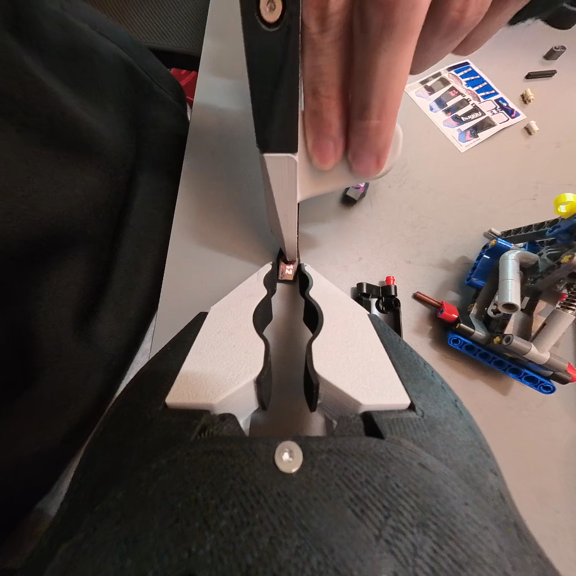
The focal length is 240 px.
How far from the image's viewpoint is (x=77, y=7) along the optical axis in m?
0.155

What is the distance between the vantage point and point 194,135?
0.581 ft

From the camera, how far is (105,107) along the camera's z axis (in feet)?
0.480

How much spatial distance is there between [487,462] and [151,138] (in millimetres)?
235

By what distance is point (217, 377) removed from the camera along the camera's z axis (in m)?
0.069

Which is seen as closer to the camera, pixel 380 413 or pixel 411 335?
pixel 380 413

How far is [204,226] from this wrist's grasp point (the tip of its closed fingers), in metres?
0.061

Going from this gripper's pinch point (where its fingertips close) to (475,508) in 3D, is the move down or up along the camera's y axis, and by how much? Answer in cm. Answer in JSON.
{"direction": "down", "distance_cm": 5.4}

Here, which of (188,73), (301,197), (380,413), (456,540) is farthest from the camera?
(188,73)

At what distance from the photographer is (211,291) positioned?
0.486ft

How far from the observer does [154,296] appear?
16.1 centimetres

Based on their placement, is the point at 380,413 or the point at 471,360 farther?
the point at 471,360

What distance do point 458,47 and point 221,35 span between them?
0.688 ft

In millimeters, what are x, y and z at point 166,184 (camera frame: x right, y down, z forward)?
(-86, -74, 172)

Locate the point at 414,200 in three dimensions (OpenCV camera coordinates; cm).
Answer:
(9.5, -6.6, 18.0)

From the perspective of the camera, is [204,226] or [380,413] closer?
[380,413]

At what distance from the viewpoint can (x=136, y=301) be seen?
15.4cm

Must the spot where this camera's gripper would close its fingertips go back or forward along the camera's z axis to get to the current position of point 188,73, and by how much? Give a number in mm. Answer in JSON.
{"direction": "forward", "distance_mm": 115}

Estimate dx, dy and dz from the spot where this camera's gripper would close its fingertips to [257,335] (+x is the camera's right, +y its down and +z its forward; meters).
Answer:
(-0.010, 0.031, -0.069)

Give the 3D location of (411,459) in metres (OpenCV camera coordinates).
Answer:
(0.025, 0.035, 0.049)

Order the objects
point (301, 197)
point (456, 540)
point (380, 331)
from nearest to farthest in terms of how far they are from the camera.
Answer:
point (456, 540)
point (380, 331)
point (301, 197)

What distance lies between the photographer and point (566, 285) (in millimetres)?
124

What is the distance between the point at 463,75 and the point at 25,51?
0.316 meters

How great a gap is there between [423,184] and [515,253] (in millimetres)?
85

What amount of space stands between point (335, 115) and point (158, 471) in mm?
114

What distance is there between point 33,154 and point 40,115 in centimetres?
2.0

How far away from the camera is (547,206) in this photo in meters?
0.190
